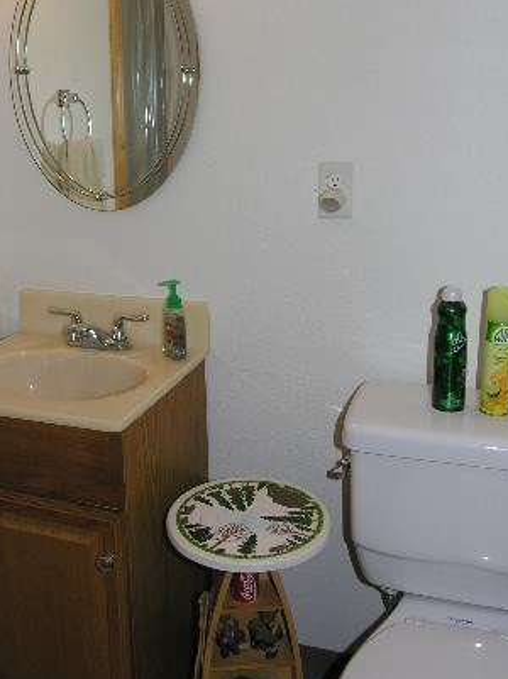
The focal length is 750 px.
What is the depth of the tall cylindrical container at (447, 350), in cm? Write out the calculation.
Opposite edges: (452, 286), (449, 413)
True span ≈ 24.1 cm
Span in the image = √((452 - 449)² + (413 - 286)²) = 127 px
Distance = focal length × true span / span in the image = 750 × 24.1 / 127 = 142.3 cm
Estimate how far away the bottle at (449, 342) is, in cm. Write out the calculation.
Opposite edges: (451, 286), (448, 412)
True span ≈ 24.0 cm
Span in the image = √((451 - 448)² + (412 - 286)²) = 126 px
Distance = focal length × true span / span in the image = 750 × 24.0 / 126 = 142.9 cm
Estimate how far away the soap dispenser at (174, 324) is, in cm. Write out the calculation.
Opposite edges: (171, 279), (176, 361)
True span ≈ 18.0 cm
Span in the image = √((176 - 171)² + (361 - 279)²) = 82 px
Distance = focal length × true span / span in the image = 750 × 18.0 / 82 = 164.6 cm
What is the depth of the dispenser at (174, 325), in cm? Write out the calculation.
Opposite edges: (171, 279), (176, 360)
True span ≈ 18.0 cm
Span in the image = √((176 - 171)² + (360 - 279)²) = 81 px
Distance = focal length × true span / span in the image = 750 × 18.0 / 81 = 166.7 cm
